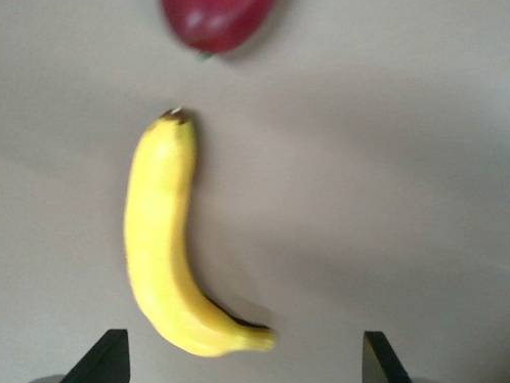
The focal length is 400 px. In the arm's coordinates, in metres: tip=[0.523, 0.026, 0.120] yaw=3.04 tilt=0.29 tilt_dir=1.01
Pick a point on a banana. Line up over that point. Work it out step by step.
Banana: pixel (168, 295)
Spot straight below the gripper: (278, 229)
Gap right in the picture ~ -0.074 m
Gap up in the picture ~ -0.040 m
Picture right, in the arm's axes = (cos(yaw), sin(yaw)) = (cos(3.04), sin(3.04)) = (-0.995, 0.101)
Picture up, in the arm's axes = (-sin(yaw), cos(yaw)) = (-0.101, -0.995)
Move = gap right * picture right + gap up * picture up = -0.074 * (-0.995, 0.101) + (-0.040) * (-0.101, -0.995) = (0.078, 0.032) m
New position = tip + move = (0.523, 0.026) + (0.078, 0.032) = (0.601, 0.058) m
Distance to move = sqrt(0.078**2 + 0.032**2) = 0.084 m
Lined up before moving (within 0.02 m)? 0.084 >= 0.02, so no
